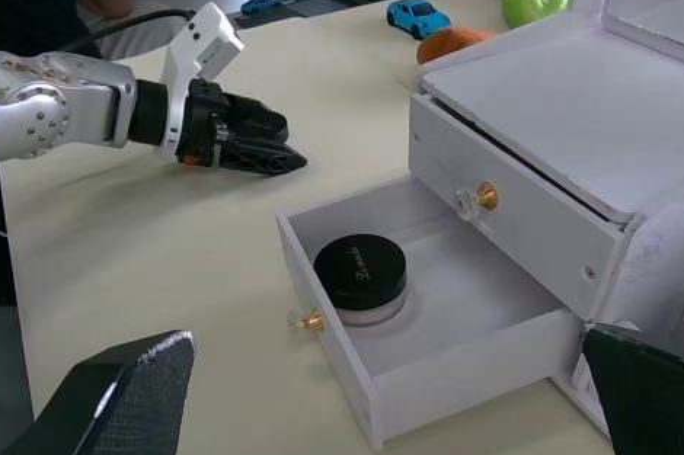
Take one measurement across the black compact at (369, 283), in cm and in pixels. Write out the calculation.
True size ~ 5.6 cm
Edges: (346, 236), (387, 318)
Size in pixels = sqrt((387 - 346)**2 + (318 - 236)**2) = 92 px
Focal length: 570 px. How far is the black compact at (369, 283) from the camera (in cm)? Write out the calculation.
Distance from the camera = focal length * true size / size in pixels = 570 * 5.6 / 92 = 34.7 cm
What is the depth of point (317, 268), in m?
0.334
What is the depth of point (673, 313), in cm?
26.7
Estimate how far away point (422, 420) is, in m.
0.289
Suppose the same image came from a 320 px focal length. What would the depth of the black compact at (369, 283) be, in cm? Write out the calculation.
Distance from the camera = focal length * true size / size in pixels = 320 * 5.6 / 92 = 19.5 cm
